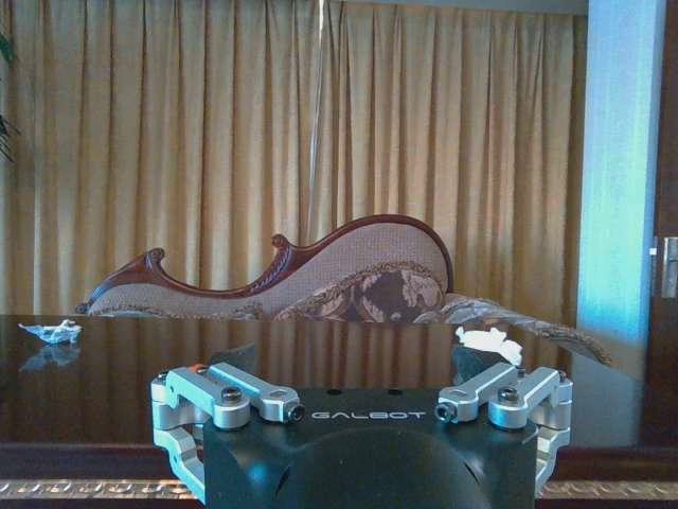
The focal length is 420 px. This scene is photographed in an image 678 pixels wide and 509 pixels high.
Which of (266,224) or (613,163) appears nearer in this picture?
(613,163)

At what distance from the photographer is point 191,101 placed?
235.1cm

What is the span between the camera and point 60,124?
90.86 inches

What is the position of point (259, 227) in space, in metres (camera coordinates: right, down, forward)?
(-0.438, -0.170, 2.403)

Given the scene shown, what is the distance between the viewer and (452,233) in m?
2.455

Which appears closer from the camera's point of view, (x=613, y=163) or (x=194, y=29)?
(x=613, y=163)

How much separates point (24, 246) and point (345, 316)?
194.8 centimetres

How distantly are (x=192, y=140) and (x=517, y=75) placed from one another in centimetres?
196.2

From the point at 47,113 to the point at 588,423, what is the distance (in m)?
2.832

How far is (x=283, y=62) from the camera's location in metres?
2.375

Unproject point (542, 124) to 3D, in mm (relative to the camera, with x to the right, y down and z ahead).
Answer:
(1268, -805, 2504)

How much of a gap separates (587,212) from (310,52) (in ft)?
5.671

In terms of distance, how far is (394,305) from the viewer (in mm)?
1624

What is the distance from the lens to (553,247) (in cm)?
250.4

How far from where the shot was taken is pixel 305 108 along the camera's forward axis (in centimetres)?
238.7

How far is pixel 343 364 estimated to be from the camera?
0.494 metres

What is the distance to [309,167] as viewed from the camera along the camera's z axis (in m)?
2.390

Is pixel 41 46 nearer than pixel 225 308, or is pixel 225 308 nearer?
pixel 225 308

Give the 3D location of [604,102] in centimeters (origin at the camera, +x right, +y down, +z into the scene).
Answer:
(128.3, -73.5, 195.2)

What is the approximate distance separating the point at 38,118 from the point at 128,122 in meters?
0.488

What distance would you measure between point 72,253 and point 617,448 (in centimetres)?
267.3
